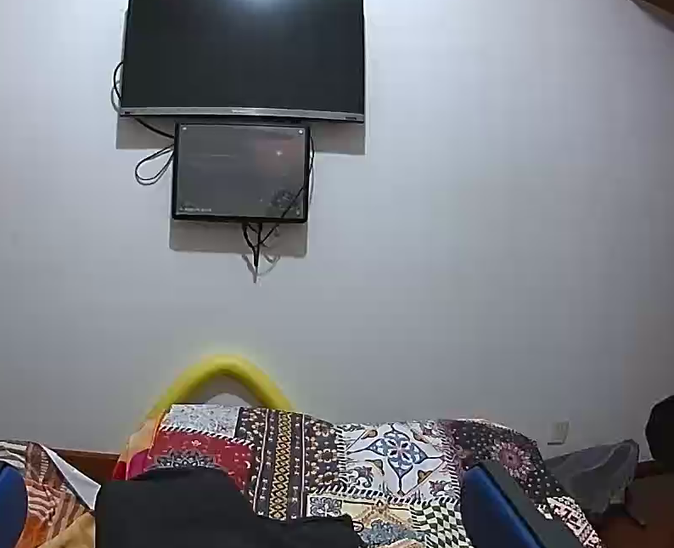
Q: At what distance from the camera does the point at (39,472) appear (centimetres)?
A: Somewhere near 89 cm.
Q: From where this photo was taken, how far away is the point at (35,245) (centimetres)?
A: I'd estimate 144 cm.
Q: Need depth of the point at (608,462) from the camera. Report lengths in centimetres.
A: 157 cm, roughly.
Q: Work out how far the point at (225,302) is from the camera's viewpoint. Report lengths in centimetres.
A: Maybe 157 cm.
Q: the camera and the smaller monitor seen at (240,172) more than 300 cm apart?
A: no
Q: What's the range from the camera to the point at (240,298) (centimetres)?
A: It's 157 cm away.
Q: I'd like the distance from the camera to the point at (601,290). Report lengths in centimetres.
A: I'd estimate 181 cm.
